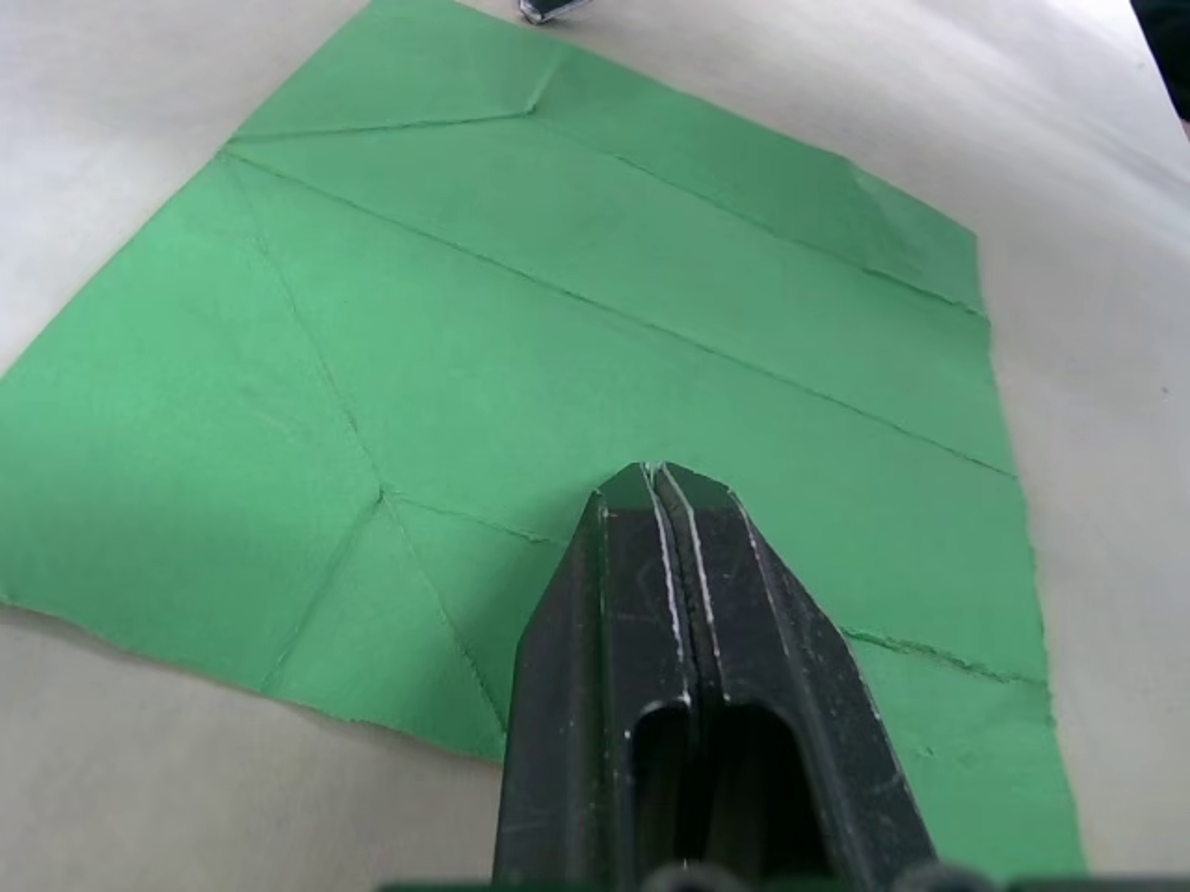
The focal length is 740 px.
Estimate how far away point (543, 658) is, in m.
0.063
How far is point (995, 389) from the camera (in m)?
0.143
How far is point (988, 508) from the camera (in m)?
0.122
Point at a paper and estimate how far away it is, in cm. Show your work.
Pixel: (486, 270)
Opposite edges: (98, 276), (1025, 537)
Size in the image = √((1025 − 98)² + (537 − 276)²) = 963 px
True size ≈ 14.6 cm
Depth = focal length × true size / size in the image = 740 × 14.6 / 963 = 11.2 cm
